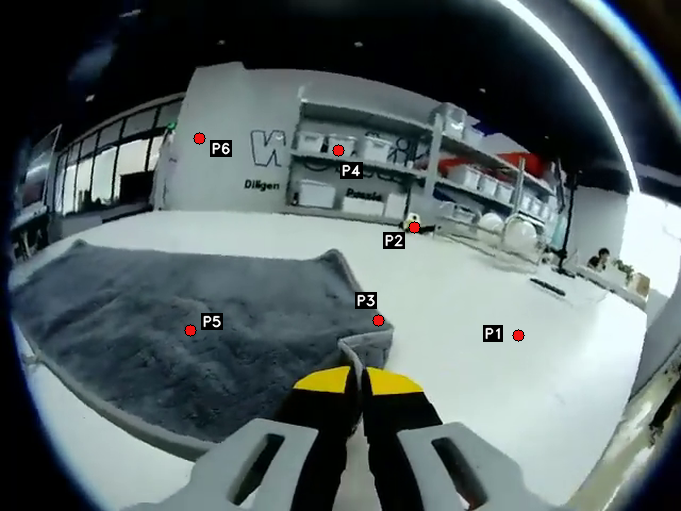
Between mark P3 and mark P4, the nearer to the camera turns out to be mark P3.
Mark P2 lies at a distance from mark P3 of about eight hundred sixty-one millimetres.
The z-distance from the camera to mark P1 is two hundred fifteen millimetres.
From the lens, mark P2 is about one thousand six millimetres away.
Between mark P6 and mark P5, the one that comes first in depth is mark P5.
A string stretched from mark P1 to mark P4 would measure two thousand two hundred ninety-three millimetres.
